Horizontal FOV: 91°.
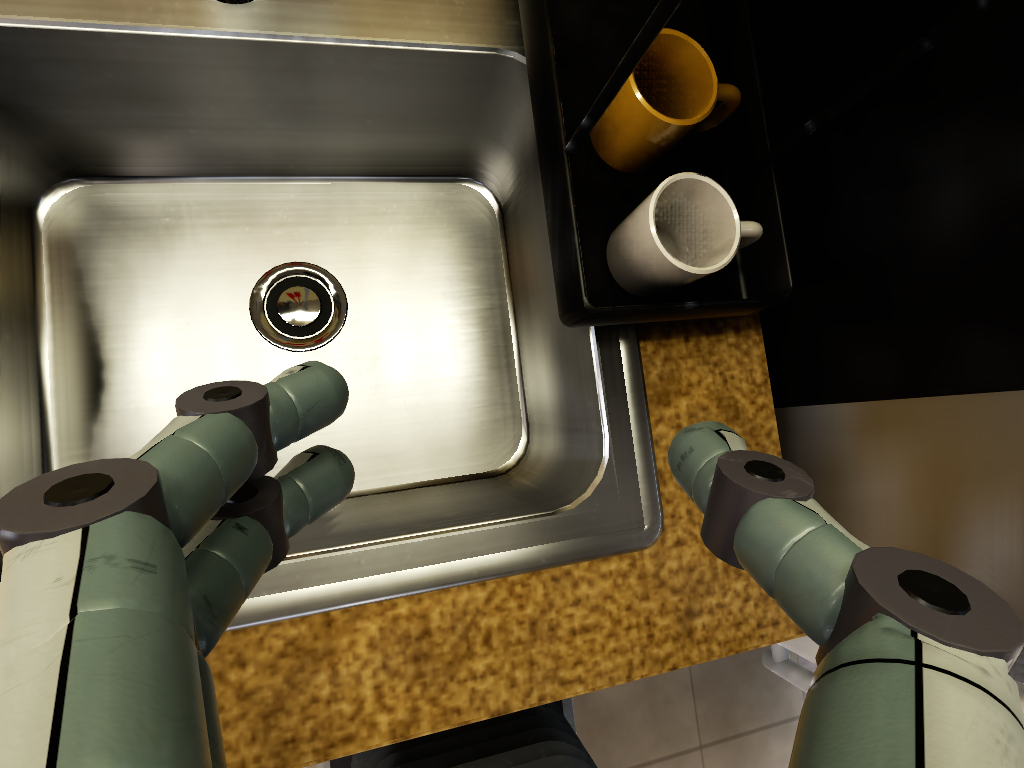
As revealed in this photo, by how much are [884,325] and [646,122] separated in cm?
22.4

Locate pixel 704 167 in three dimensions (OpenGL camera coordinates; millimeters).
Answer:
(159, 179, -417)

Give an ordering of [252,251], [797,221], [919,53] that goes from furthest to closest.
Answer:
[252,251] > [797,221] > [919,53]

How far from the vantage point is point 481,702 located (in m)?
0.34

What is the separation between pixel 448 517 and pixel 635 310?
201 millimetres

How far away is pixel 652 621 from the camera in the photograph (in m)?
0.37

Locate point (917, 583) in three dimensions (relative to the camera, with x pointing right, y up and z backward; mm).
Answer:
(59, -29, -73)

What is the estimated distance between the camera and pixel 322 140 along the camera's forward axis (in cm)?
46.1

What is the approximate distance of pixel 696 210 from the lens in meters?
0.36

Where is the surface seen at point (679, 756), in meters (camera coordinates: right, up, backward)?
(0.424, -0.944, -1.276)

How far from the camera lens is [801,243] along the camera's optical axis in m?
0.43

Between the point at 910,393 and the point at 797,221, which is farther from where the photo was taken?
the point at 797,221

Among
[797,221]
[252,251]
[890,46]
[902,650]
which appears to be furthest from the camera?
[252,251]

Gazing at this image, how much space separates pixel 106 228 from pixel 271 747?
18.16 inches

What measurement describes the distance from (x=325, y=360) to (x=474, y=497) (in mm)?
206

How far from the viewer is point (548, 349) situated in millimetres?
466

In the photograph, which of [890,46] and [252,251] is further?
[252,251]

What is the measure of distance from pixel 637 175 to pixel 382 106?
22.3cm

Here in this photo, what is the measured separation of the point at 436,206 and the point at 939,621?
542mm

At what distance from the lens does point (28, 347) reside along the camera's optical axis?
434 millimetres

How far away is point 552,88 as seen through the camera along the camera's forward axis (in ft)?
1.11

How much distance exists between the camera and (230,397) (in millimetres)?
97
